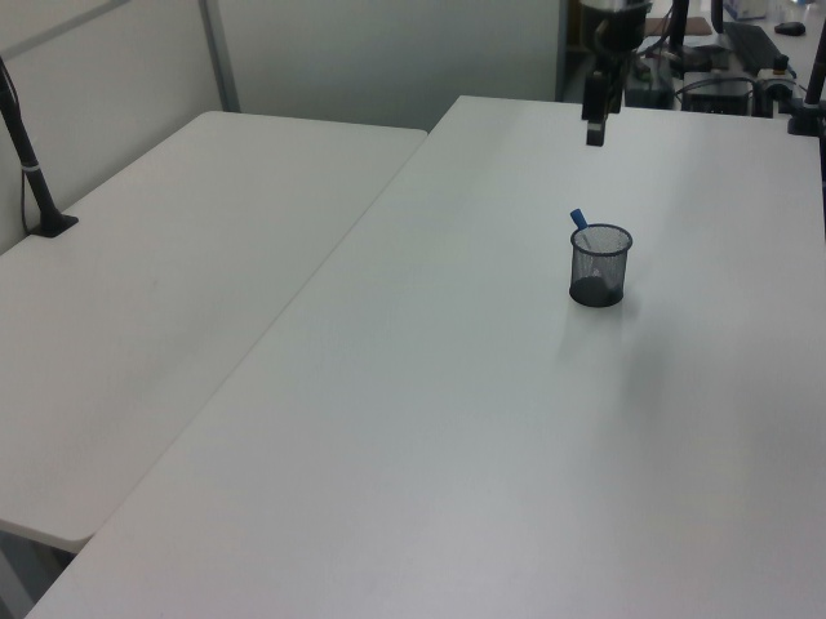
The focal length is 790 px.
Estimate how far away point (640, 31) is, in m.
0.926
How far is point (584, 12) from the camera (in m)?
0.926
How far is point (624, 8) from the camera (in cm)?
90.2
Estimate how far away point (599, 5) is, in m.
0.894
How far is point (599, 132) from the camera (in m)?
0.980
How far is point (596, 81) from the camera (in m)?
0.925
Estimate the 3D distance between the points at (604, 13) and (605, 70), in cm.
6.4
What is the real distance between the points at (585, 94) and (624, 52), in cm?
6.5
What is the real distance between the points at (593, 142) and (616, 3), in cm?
17.1
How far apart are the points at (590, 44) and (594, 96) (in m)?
0.062
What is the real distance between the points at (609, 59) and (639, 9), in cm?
6.4
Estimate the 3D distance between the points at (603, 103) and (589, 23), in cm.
9.4
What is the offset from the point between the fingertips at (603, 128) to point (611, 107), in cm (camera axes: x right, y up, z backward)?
1.6, 3.3, -2.5
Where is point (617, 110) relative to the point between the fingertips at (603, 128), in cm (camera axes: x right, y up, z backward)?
2.5, 3.0, -2.3
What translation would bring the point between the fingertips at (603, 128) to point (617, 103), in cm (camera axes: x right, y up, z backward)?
2.3, 3.7, -1.8
